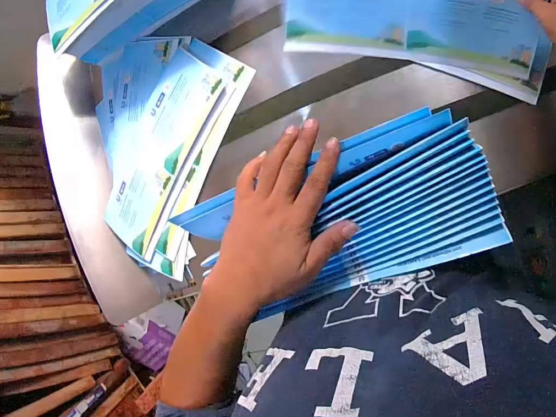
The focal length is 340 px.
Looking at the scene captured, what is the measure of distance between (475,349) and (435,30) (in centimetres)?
32.6

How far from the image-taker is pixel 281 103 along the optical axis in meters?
0.423

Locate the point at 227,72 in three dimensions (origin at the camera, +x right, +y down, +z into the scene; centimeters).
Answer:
(-7.7, -17.6, 42.9)

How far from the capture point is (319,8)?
35.1 centimetres

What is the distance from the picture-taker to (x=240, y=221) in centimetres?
31.0

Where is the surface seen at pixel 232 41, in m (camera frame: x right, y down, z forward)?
(-0.077, -0.224, 0.432)

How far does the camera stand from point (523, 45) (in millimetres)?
268

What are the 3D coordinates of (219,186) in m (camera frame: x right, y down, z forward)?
(-0.083, -0.029, 0.473)

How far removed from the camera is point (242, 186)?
32.5 cm

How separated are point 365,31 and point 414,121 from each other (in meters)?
0.148

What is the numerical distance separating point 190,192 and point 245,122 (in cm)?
13.2

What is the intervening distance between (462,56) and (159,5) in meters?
0.431

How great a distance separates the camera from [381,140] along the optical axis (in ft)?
0.957

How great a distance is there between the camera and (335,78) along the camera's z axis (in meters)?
0.388

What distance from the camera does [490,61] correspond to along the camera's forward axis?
0.989 feet

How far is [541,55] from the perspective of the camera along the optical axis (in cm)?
27.0
